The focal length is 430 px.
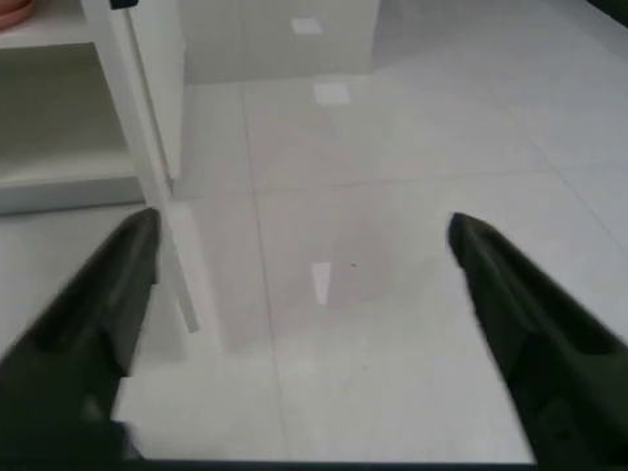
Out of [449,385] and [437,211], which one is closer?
[449,385]

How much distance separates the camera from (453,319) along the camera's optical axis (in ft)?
2.767

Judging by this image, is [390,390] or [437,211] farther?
[437,211]

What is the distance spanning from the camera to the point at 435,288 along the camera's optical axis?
887 mm

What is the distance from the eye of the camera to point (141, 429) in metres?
0.664

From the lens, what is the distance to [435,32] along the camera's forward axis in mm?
1623

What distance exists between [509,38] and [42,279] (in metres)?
1.689

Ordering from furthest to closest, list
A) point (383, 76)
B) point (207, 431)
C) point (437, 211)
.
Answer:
point (383, 76) > point (437, 211) > point (207, 431)

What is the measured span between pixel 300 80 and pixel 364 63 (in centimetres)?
21.7

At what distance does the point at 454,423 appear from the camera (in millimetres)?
718

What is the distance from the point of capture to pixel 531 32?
1.659 metres

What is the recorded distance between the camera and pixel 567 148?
1219 millimetres

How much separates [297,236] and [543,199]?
2.003 feet

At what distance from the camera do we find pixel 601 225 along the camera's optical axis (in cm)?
104.0

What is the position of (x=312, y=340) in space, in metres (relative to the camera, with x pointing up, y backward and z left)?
(-0.194, -0.790, 0.004)

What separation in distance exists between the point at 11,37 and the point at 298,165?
654 mm

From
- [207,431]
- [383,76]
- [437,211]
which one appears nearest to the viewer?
[207,431]

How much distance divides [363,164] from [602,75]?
3.133 feet

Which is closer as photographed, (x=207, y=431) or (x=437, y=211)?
(x=207, y=431)

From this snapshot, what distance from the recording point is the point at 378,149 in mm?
1157

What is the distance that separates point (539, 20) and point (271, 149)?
1291mm

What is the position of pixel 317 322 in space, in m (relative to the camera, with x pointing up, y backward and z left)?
(-0.165, -0.814, -0.006)

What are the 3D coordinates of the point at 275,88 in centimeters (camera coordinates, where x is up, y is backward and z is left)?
(45.3, -131.7, 11.9)
